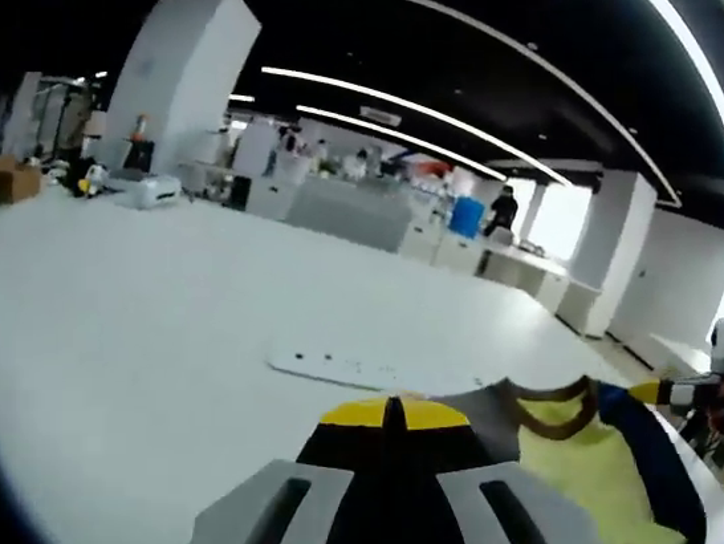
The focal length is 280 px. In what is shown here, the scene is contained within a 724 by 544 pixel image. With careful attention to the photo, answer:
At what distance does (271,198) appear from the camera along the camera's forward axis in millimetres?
2115

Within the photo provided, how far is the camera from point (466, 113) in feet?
13.998

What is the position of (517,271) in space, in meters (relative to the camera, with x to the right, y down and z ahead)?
(1.769, -0.015, 2.865)

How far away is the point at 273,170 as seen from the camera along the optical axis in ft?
7.631

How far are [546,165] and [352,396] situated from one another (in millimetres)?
5977

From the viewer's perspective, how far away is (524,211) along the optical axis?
5.348 m

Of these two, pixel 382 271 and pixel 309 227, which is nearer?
pixel 382 271

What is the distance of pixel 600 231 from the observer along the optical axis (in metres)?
2.979

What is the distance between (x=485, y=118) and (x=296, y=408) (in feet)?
17.433

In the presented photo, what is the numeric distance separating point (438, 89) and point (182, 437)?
194.41 inches

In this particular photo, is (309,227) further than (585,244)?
No

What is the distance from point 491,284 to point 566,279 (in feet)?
7.963

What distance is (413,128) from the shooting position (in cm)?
559.0

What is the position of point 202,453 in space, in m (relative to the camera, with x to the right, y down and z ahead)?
(-0.122, 0.130, 0.150)

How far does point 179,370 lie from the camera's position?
0.705 feet

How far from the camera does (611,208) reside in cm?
277.7

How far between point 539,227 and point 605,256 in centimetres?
221.2

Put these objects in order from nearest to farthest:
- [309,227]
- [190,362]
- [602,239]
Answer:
[190,362]
[309,227]
[602,239]

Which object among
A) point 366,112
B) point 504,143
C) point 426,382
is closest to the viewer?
point 426,382

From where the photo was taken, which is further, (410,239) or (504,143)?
(504,143)

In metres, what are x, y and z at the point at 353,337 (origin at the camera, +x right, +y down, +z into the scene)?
(-0.012, 0.087, 0.368)

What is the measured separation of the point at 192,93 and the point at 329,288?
114.89 inches

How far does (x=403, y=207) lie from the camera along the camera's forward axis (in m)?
1.015
